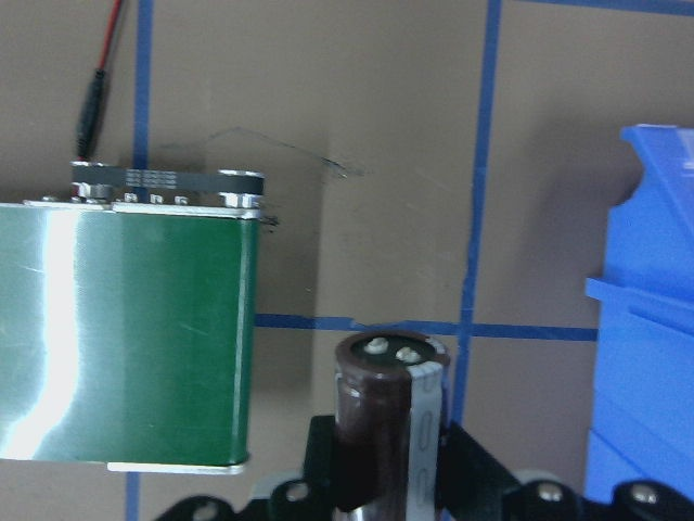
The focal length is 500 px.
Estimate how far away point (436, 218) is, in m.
0.367
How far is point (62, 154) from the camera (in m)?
0.347
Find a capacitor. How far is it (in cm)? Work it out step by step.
Location: (392, 379)
Opposite edges: (336, 425), (440, 426)
Size in the image = √((440 − 336)² + (426 − 425)²) = 104 px
Real size ≈ 2.7 cm
Depth = focal length × real size ÷ size in the image = 500 × 2.7 ÷ 104 = 13.0 cm
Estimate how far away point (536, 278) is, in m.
0.376
